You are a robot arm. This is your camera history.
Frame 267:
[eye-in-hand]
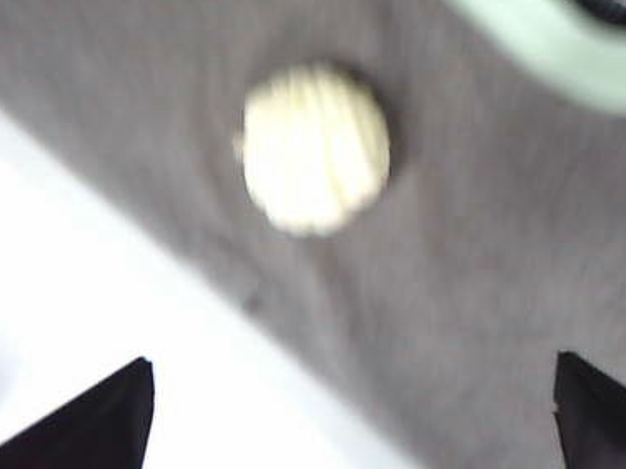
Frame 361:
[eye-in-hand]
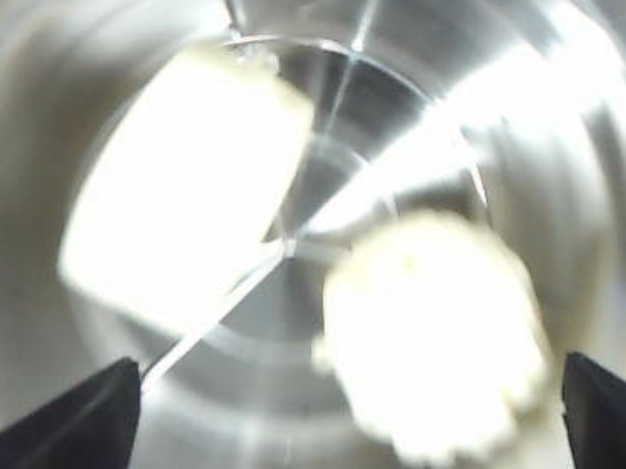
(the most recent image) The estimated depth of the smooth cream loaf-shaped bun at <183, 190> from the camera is 6.0 inches.
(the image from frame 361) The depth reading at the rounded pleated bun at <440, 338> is 6.5 inches.
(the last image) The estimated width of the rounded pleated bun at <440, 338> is 2.0 inches.
